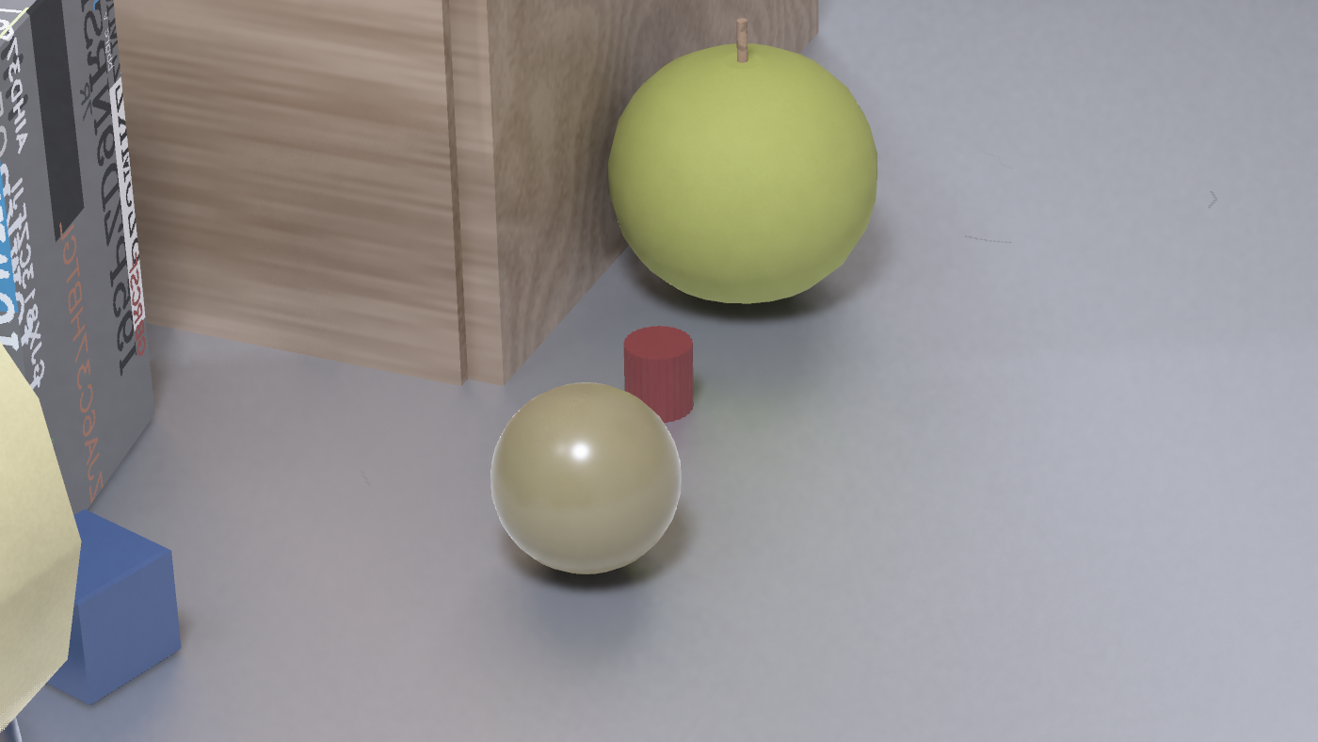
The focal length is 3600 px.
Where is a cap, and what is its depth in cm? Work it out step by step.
Position in the image: (660, 370)
Endpoints: (624, 375), (692, 373)
Apparent size = √((692 − 624)² + (375 − 373)²) = 68 px
True size ≈ 1.5 cm
Distance = focal length × true size ÷ apparent size = 3600 × 1.5 ÷ 68 = 79.4 cm
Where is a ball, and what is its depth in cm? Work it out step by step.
Position in the image: (586, 478)
Endpoints: (586, 382), (586, 573)
Apparent size = 573 − 382 = 191 px
True size ≈ 3.9 cm
Distance = focal length × true size ÷ apparent size = 3600 × 3.9 ÷ 191 = 73.5 cm
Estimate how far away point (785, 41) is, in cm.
96.2
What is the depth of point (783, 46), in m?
0.961
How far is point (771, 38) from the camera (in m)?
0.951
